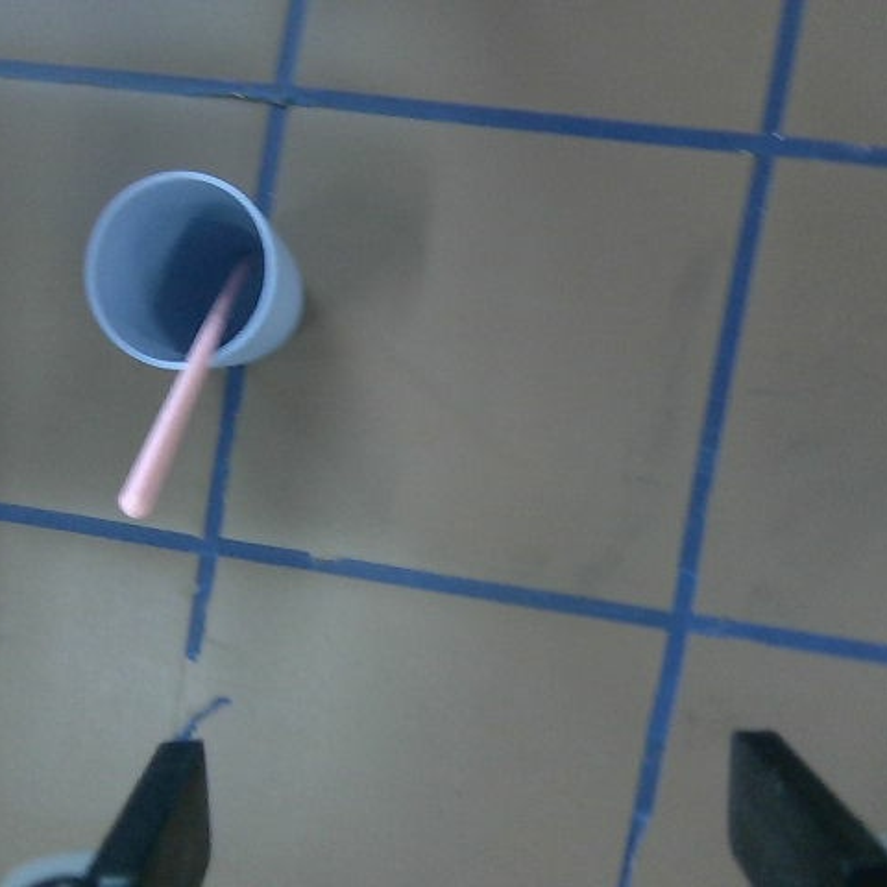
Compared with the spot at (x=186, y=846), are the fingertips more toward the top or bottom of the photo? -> top
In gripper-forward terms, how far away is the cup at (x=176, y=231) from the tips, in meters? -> around 0.245 m
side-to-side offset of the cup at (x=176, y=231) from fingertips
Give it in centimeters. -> 11.4 cm left
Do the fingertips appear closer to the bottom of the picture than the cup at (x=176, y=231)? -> yes
